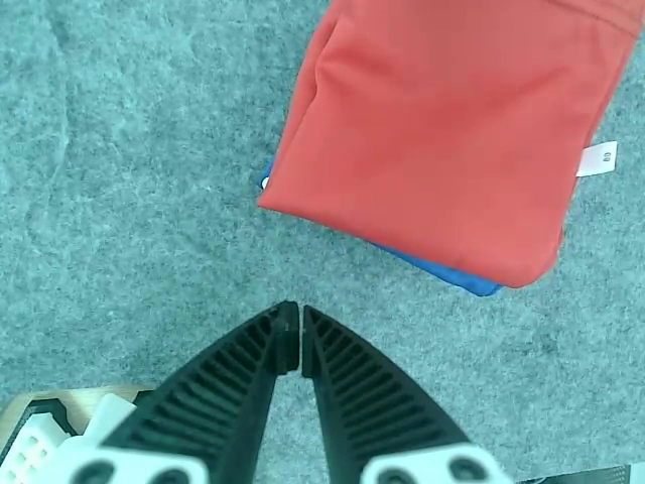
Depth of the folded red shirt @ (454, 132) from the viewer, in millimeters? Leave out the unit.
215
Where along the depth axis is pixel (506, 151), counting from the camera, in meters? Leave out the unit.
0.216
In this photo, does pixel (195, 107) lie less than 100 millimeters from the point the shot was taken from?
Nope
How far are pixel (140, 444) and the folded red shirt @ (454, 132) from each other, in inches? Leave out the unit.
7.3
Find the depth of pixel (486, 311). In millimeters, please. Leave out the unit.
303
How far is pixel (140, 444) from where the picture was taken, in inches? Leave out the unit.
3.1
